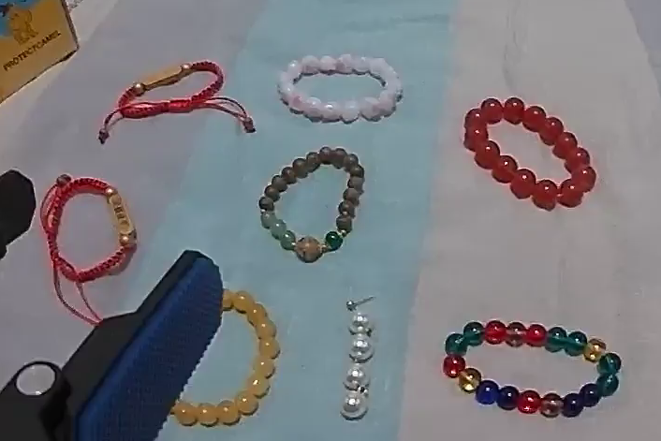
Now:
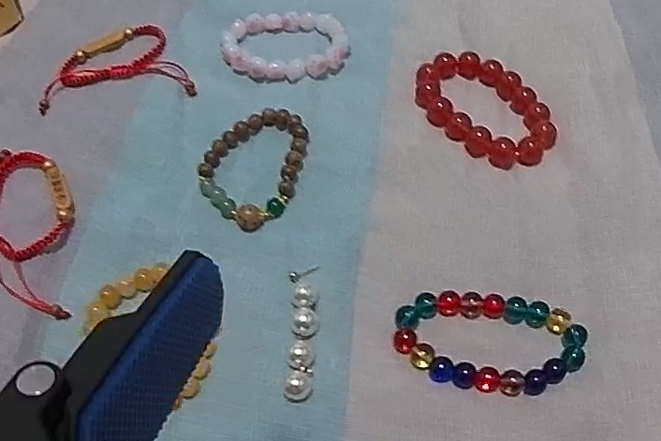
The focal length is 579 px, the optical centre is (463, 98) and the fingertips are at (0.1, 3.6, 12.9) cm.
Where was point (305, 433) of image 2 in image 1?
out of view
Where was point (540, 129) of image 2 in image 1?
[580, 173]
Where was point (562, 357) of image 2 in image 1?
[597, 382]
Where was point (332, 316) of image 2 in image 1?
[387, 342]
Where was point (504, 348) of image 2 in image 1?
[545, 374]
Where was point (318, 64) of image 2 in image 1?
[372, 106]
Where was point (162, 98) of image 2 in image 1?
[221, 133]
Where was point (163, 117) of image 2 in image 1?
[223, 151]
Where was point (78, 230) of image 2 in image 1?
[140, 255]
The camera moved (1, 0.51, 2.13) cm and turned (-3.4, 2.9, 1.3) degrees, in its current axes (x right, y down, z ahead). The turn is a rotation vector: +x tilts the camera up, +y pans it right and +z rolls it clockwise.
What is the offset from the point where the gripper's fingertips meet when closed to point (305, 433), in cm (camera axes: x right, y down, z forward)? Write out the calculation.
Same point in image 1: out of view, so can't triangulate
Depth by eye ≈ 18.4 cm
Right of the camera ≈ -5.9 cm
Down from the camera ≈ 12.5 cm
Offset = (right, down, depth) − fingertips = (-5.9, 12.5, 18.4) − (0.1, 3.6, 12.9) = (-6.0, 8.9, 5.5) cm
Between the fingers? no
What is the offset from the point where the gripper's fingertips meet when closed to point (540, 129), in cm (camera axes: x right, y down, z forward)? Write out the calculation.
Same point in image 1: (580, 173)
Lens distortion: too large to triangulate
Depth by eye ≈ 29.3 cm
Right of the camera = (x − centre x) × depth ÷ focal length = (540 − 463) × 29.3 ÷ 579 = 3.9 cm
Down from the camera = (y − centre y) × depth ÷ focal length = (129 − 98) × 29.3 ÷ 579 = 1.6 cm
Offset = (right, down, depth) − fingertips = (3.9, 1.6, 29.3) − (0.1, 3.6, 12.9) = (3.8, -2.0, 16.4) cm
Between the fingers? no
